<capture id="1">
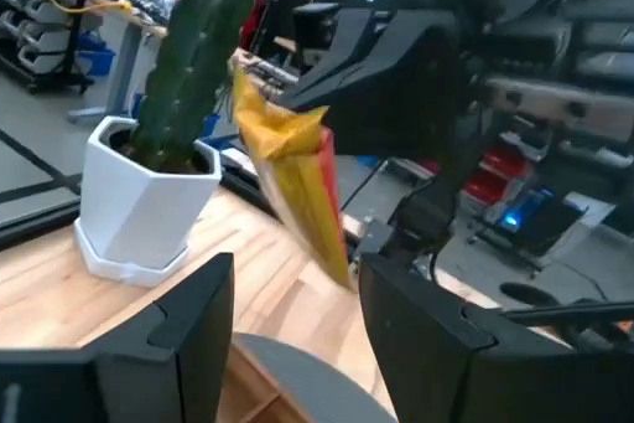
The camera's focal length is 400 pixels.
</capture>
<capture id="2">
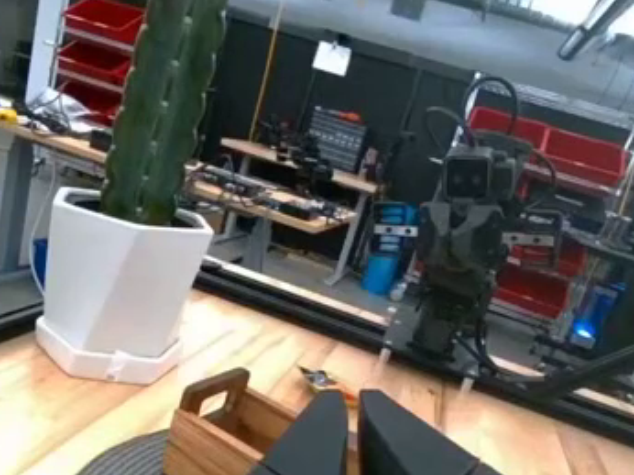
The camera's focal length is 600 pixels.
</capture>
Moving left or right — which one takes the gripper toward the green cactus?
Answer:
Left.
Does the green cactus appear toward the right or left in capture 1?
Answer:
Left.
